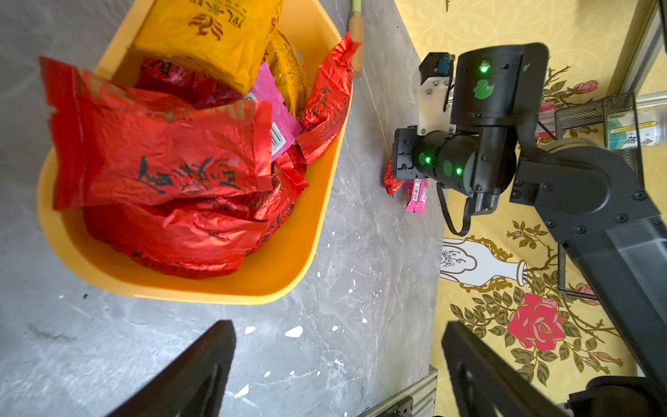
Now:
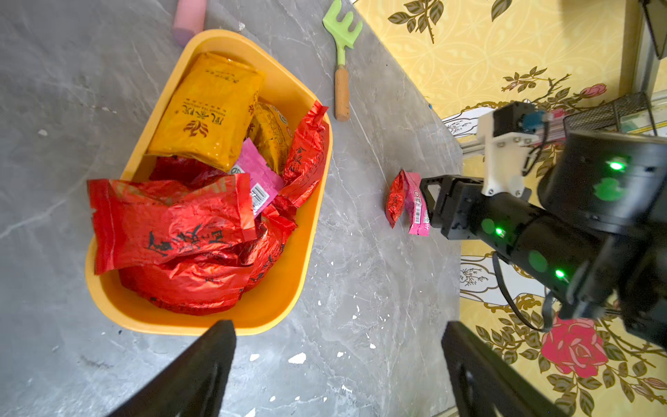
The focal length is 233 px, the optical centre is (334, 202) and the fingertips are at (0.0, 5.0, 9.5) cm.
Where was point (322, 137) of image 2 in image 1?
[349, 80]
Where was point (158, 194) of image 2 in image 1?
[152, 107]
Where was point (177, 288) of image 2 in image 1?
[171, 242]
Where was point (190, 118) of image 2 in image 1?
[197, 9]
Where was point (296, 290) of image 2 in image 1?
[307, 259]
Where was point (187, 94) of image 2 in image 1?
out of view
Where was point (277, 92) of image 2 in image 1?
[293, 20]
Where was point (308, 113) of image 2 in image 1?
[336, 48]
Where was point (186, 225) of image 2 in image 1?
[192, 155]
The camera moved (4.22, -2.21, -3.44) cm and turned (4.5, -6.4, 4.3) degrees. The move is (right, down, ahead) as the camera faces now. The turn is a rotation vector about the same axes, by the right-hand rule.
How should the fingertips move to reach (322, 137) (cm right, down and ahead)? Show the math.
In image 1: (349, 80)
Lens distortion: small
With the camera's turn undone = (349, 80) rotated by (-4.5, 6.4, -4.3) degrees = (366, 100)
Shift in x = 366 - 322 = 44 px
Pixels from centre = 366 - 334 = 32 px
Depth = (focal length · move right - pixels from centre · move ahead) / shift = (233 · 4.22 - 32 · (-3.44)) / 44 = (983.26 - (-110.08)) / 44 = 1093.34 / 44 = 24.8 cm
Right of the camera ≈ -1.3 cm
Down from the camera ≈ -6.5 cm
From the fingertips = (right, down, depth) - fingertips = (-1.3, -6.5, 24.8) - (0.0, 5.0, 9.5) = (-1.3, -11.5, 15.3) cm
Would closing now pinch that exact spot? no
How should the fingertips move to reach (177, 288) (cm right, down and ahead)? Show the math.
In image 1: (171, 242)
Lens distortion: small
With the camera's turn undone = (171, 242) rotated by (-4.5, 6.4, -4.3) degrees = (208, 268)
Shift in x = 208 - 177 = 31 px
Pixels from centre = 208 - 334 = -126 px
Depth = (focal length · move right - pixels from centre · move ahead) / shift = (233 · 4.22 - (-126) · (-3.44)) / 31 = (983.26 - 433.44) / 31 = 549.82 / 31 = 17.7 cm
Right of the camera ≈ -11.9 cm
Down from the camera ≈ 6.2 cm
From the fingertips = (right, down, depth) - fingertips = (-11.9, 6.2, 17.7) - (0.0, 5.0, 9.5) = (-11.9, 1.2, 8.2) cm
Would closing now pinch that exact spot? no
